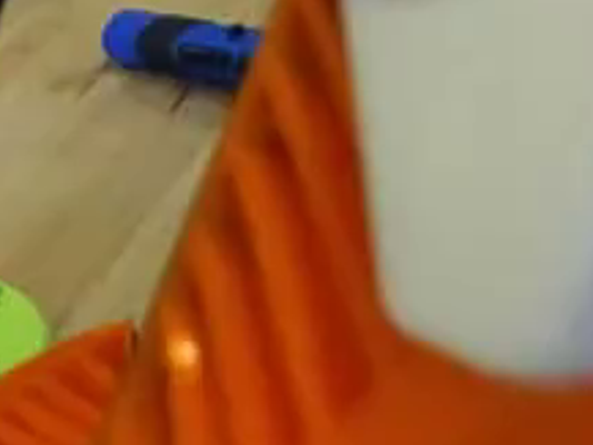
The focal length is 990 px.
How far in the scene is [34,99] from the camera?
634 mm

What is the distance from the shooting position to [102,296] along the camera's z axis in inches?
18.55

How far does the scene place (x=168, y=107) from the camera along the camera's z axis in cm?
65.8

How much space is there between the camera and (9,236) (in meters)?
0.50

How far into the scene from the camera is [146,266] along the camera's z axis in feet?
1.63
